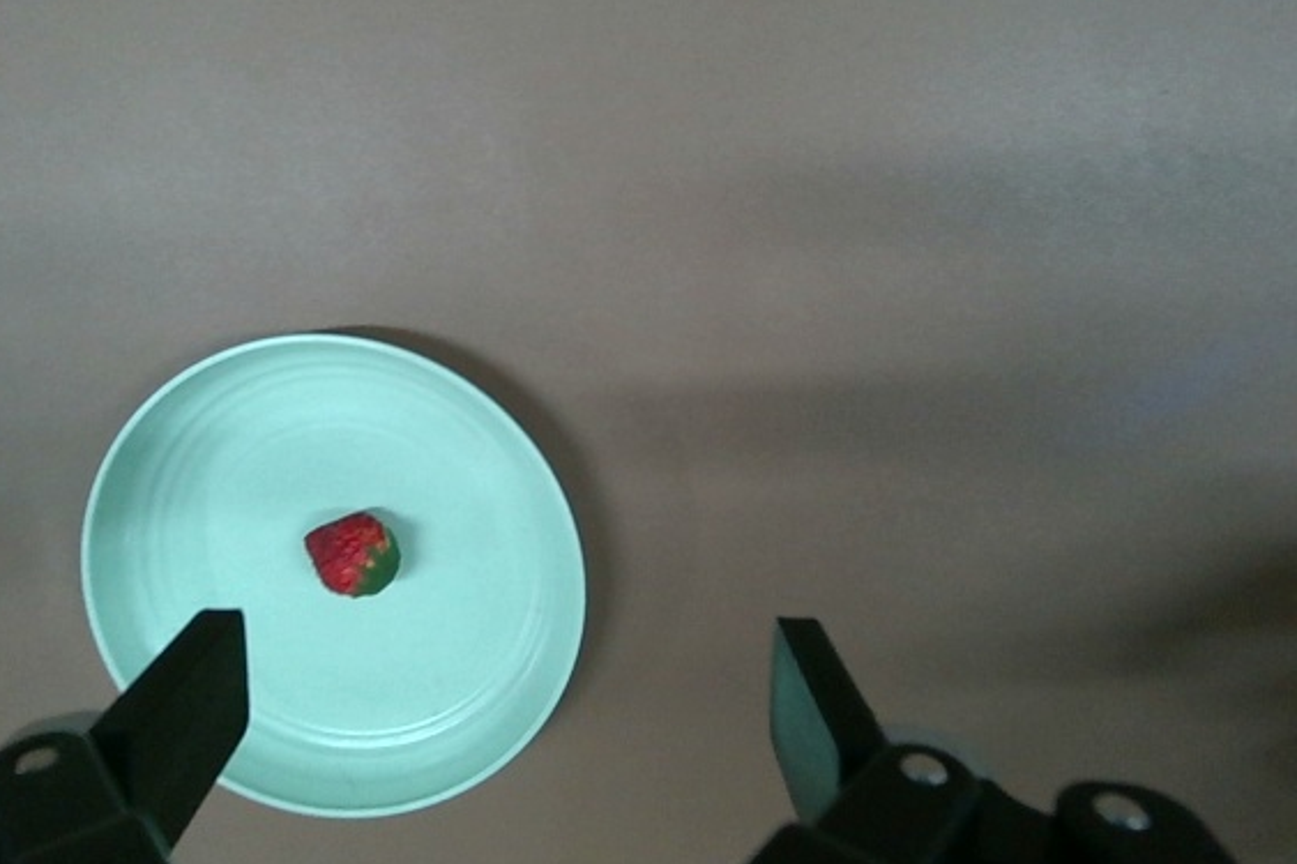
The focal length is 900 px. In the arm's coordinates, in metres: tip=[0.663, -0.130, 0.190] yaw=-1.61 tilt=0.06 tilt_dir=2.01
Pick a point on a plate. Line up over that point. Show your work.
Plate: at (192, 457)
Spot straight below the gripper: (566, 431)
Offset right in the image ≈ -0.151 m
Offset up in the image ≈ -0.008 m
Image right, in the arm's axes = (cos(yaw), sin(yaw)) = (cos(-1.61), sin(-1.61)) = (-0.039, -0.999)
Image up, in the arm's axes = (-sin(yaw), cos(yaw)) = (0.999, -0.039)
Move = offset right * image right + offset up * image up = -0.151 * (-0.039, -0.999) + (-0.008) * (0.999, -0.039) = (-0.002, 0.151) m
Target = tip + move = (0.663, -0.130) + (-0.002, 0.151) = (0.661, 0.021) m
Distance to move = sqrt((-0.002)^2 + 0.151^2) = 0.151 m
Lined up before the move (within 0.02 m)? 0.151 >= 0.02, so no
